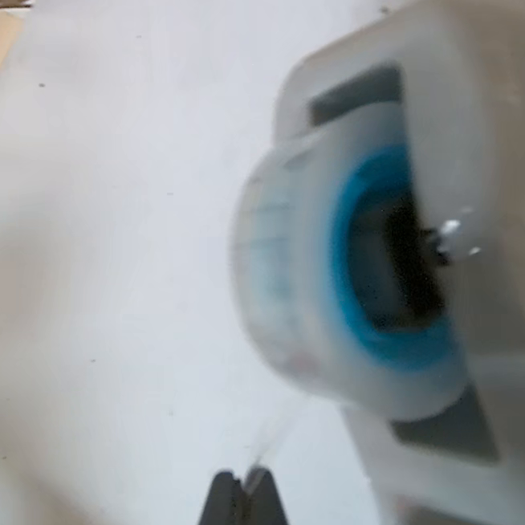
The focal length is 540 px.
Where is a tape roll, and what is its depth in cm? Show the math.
Pixel: (339, 299)
Endpoints: (237, 300), (423, 254)
Size in pixels = sqrt((423 - 237)^2 + (300 - 254)^2) = 192 px
Physical size: about 3.2 cm
Depth = focal length * physical size / size in pixels = 540 * 3.2 / 192 = 9.0 cm
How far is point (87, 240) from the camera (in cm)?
31.5
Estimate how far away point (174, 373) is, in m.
0.24
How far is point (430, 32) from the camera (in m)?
0.09
